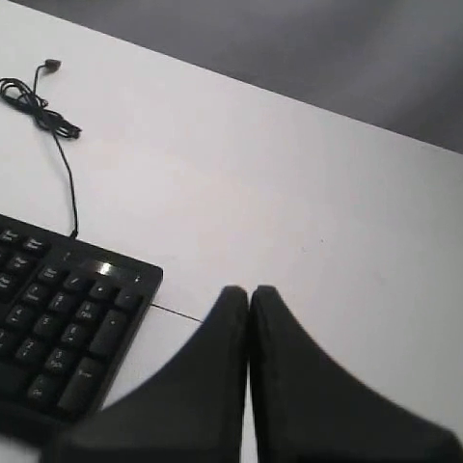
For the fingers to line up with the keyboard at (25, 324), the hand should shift 5.5 inches to the left.
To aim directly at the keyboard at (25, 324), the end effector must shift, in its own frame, down.
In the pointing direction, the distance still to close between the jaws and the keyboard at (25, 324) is 6.5 inches.
